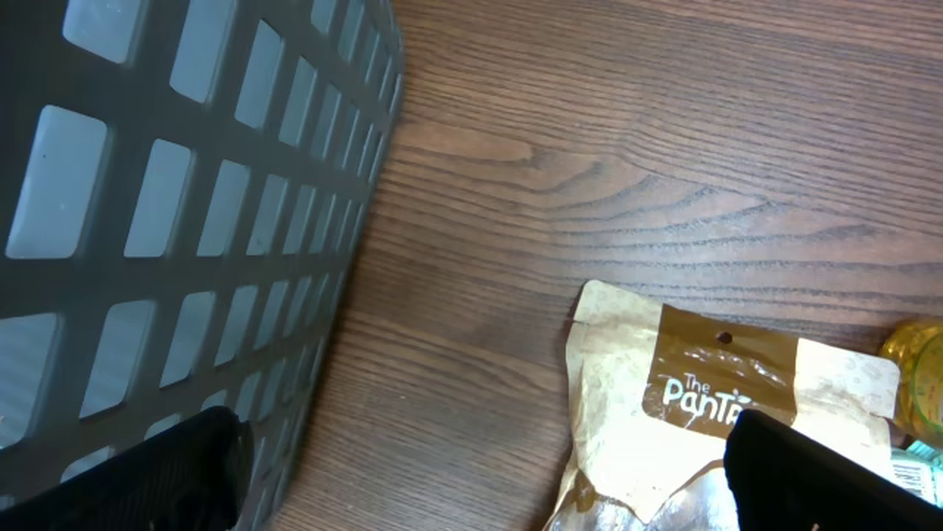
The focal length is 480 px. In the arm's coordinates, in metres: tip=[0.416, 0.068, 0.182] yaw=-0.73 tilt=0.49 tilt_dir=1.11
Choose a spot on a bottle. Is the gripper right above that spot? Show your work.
Bottle: pixel (911, 348)
Spot straight below the gripper: (516, 330)
Offset right in the picture ~ 0.193 m
Offset up in the picture ~ -0.001 m
Picture right, in the arm's axes = (cos(yaw), sin(yaw)) = (cos(-0.73), sin(-0.73)) = (0.745, -0.667)
Picture up, in the arm's axes = (-sin(yaw), cos(yaw)) = (0.667, 0.745)
Move = offset right * picture right + offset up * picture up = 0.193 * (0.745, -0.667) + (-0.001) * (0.667, 0.745) = (0.143, -0.129) m
Goal = tip + move = (0.416, 0.068) + (0.143, -0.129) = (0.559, -0.061) m
Distance to move = sqrt(0.143**2 + (-0.129)**2) = 0.193 m
Lined up (within 0.02 m)? 0.193 >= 0.02, so no
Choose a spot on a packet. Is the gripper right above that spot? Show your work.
Packet: pixel (669, 369)
Spot straight below the gripper: (516, 330)
Offset right in the picture ~ 0.079 m
Offset up in the picture ~ -0.014 m
Picture right, in the arm's axes = (cos(yaw), sin(yaw)) = (cos(-0.73), sin(-0.73)) = (0.745, -0.667)
Picture up, in the arm's axes = (-sin(yaw), cos(yaw)) = (0.667, 0.745)
Move = offset right * picture right + offset up * picture up = 0.079 * (0.745, -0.667) + (-0.014) * (0.667, 0.745) = (0.050, -0.063) m
Goal = tip + move = (0.416, 0.068) + (0.050, -0.063) = (0.466, 0.005) m
Distance to move = sqrt(0.050**2 + (-0.063)**2) = 0.080 m
Lined up (within 0.02 m)? 0.080 >= 0.02, so no
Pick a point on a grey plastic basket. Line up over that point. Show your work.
Grey plastic basket: pixel (198, 111)
Spot straight below the gripper: (516, 330)
Offset right in the picture ~ -0.078 m
Offset up in the picture ~ 0.075 m
Picture right, in the arm's axes = (cos(yaw), sin(yaw)) = (cos(-0.73), sin(-0.73)) = (0.745, -0.667)
Picture up, in the arm's axes = (-sin(yaw), cos(yaw)) = (0.667, 0.745)
Move = offset right * picture right + offset up * picture up = -0.078 * (0.745, -0.667) + 0.075 * (0.667, 0.745) = (-0.008, 0.108) m
Goal = tip + move = (0.416, 0.068) + (-0.008, 0.108) = (0.408, 0.176) m
Distance to move = sqrt((-0.008)**2 + 0.108**2) = 0.108 m
Lined up before moving (within 0.02 m)? 0.108 >= 0.02, so no
